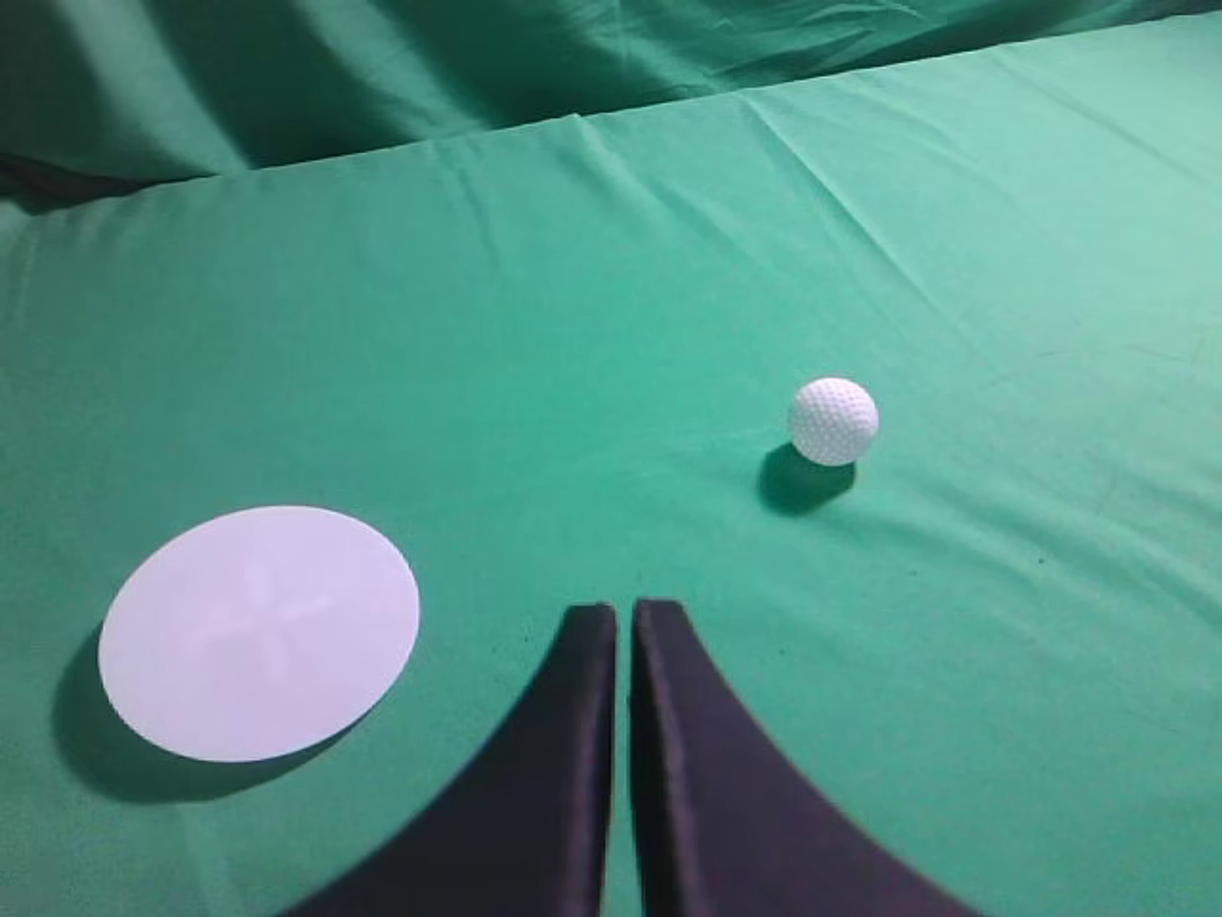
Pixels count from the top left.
If arms enter from the left and right edges of the photo and the nearer arm always does the grasp, should the left arm take the round white plate @ 264,629? yes
Would the golf ball overhang the gripper less than the round white plate @ 264,629 does? yes
If a spotlight crossed the photo starting at the left edge, would it light the round white plate @ 264,629 before or after lighting the centre? before
If the photo were rotated a quarter turn clockwise, would the golf ball end up nearer the bottom or top? bottom
In a smallest-to-largest lineup, would putting the golf ball before the round white plate @ 264,629 be a mistake? no
